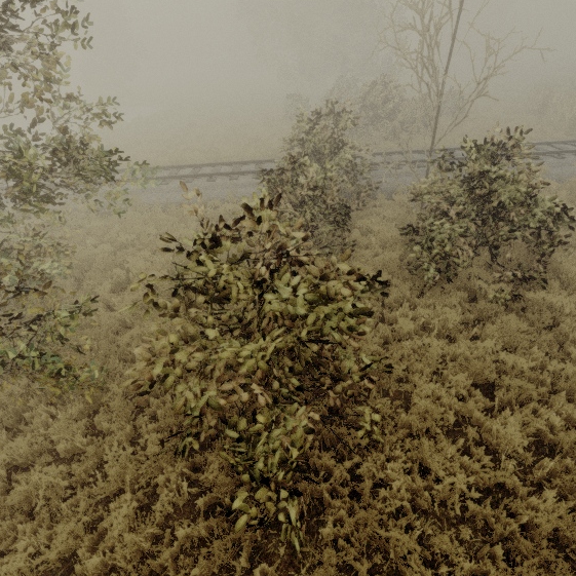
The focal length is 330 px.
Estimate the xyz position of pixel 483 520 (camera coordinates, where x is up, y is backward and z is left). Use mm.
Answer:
(-3119, -4456, -2636)

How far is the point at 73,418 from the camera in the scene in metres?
5.85

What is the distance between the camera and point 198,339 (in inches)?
157

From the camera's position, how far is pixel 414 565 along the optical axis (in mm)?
3819

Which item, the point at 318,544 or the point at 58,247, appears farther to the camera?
the point at 58,247

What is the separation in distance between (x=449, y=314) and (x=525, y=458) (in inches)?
109

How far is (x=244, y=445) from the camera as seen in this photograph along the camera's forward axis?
3433 mm

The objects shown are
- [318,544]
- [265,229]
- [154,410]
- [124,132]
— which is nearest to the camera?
[265,229]

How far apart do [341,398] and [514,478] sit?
8.75ft

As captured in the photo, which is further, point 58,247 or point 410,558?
point 58,247

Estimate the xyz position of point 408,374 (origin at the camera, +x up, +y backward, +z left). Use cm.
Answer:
(-166, -634, -233)

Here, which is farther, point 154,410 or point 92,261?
point 92,261

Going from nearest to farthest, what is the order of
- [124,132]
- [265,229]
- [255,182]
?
[265,229]
[255,182]
[124,132]

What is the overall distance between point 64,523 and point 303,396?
3609mm

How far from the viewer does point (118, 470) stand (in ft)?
16.3

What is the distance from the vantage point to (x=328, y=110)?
33.3ft

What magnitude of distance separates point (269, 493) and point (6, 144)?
6.79 m

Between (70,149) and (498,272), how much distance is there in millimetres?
9011

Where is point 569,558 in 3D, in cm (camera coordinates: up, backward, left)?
(-334, -407, -349)

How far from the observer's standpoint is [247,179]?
1409cm

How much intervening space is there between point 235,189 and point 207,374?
11.6 metres

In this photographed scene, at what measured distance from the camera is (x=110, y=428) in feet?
19.1

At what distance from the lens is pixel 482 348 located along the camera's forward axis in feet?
20.8
